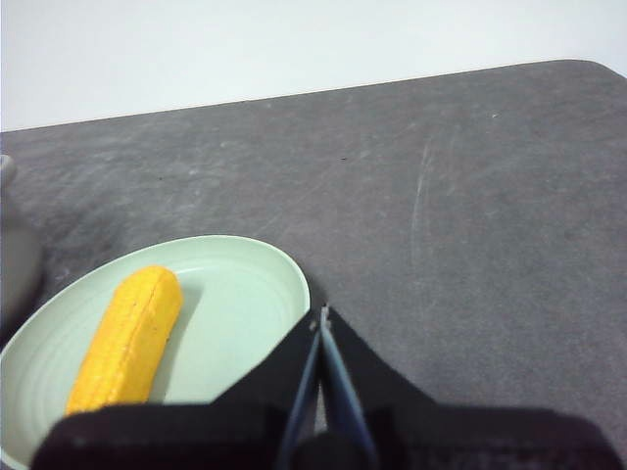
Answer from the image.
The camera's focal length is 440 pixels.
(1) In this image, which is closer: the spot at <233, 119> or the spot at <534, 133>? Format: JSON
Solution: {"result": "spot at <534, 133>"}
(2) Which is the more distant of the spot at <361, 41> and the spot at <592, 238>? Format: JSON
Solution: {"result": "spot at <361, 41>"}
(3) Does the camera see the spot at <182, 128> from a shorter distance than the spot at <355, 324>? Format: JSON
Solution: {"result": false}
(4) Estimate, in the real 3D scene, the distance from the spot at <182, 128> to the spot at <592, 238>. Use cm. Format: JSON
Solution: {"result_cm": 57.8}
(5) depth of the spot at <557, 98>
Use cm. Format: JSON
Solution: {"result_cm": 56.9}
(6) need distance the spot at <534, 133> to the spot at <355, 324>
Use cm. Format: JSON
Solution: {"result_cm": 33.8}
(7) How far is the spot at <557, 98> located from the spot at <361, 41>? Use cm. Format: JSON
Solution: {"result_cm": 30.7}
